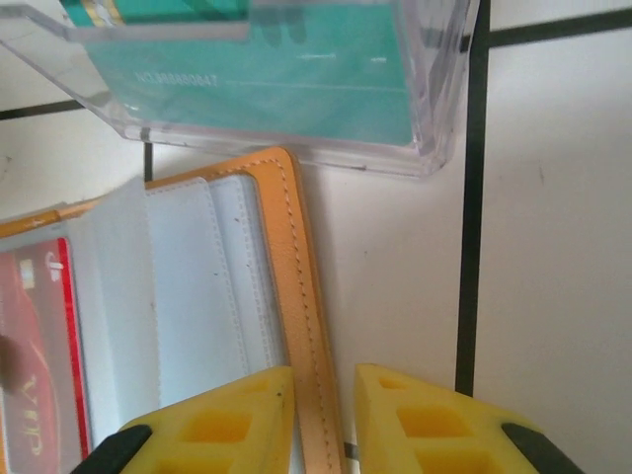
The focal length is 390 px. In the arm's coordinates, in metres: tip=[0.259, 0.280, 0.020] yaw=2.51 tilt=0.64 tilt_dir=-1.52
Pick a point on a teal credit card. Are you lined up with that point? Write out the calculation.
Teal credit card: at (317, 69)
Going straight down, the gripper lands at: (330, 380)
Error right in the picture: about 0.010 m (measured in the arm's xy plane; from this camera angle, the point appears left of the landing spot)
Error up in the picture: about 0.064 m
Picture right, in the arm's axes = (cos(yaw), sin(yaw)) = (cos(2.51), sin(2.51)) = (-0.807, 0.590)
Picture up, in the arm's axes = (-sin(yaw), cos(yaw)) = (-0.590, -0.807)
Move = error right * picture right + error up * picture up = 0.010 * (-0.807, 0.590) + 0.064 * (-0.590, -0.807) = (-0.046, -0.046) m
New position = tip + move = (0.259, 0.280) + (-0.046, -0.046) = (0.213, 0.234) m
Length of the move = sqrt((-0.046)^2 + (-0.046)^2) = 0.065 m
Lined up (within 0.02 m)? 0.065 >= 0.02, so no
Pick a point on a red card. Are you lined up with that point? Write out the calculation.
Red card: at (44, 419)
Going straight down, the gripper lands at: (330, 380)
Error right in the picture: about -0.112 m
Error up in the picture: about -0.028 m
Picture right, in the arm's axes = (cos(yaw), sin(yaw)) = (cos(2.51), sin(2.51)) = (-0.807, 0.590)
Picture up, in the arm's axes = (-sin(yaw), cos(yaw)) = (-0.590, -0.807)
Move = error right * picture right + error up * picture up = -0.112 * (-0.807, 0.590) + (-0.028) * (-0.590, -0.807) = (0.107, -0.043) m
New position = tip + move = (0.259, 0.280) + (0.107, -0.043) = (0.366, 0.237) m
Length of the move = sqrt(0.107^2 + (-0.043)^2) = 0.115 m
Lined up (within 0.02 m)? 0.115 >= 0.02, so no
